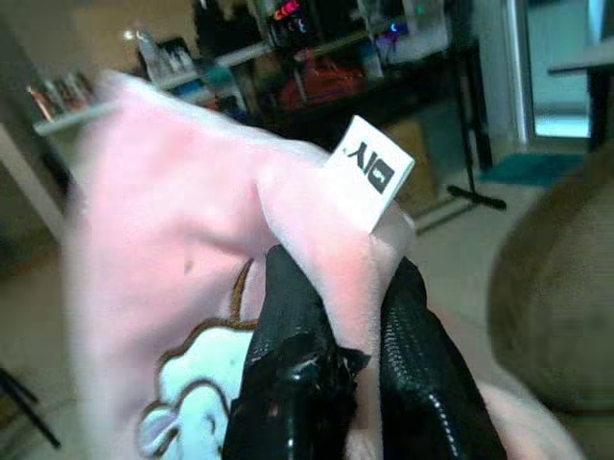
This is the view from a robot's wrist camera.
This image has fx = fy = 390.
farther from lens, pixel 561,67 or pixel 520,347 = pixel 561,67
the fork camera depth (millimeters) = fork not found
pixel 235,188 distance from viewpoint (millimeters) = 116
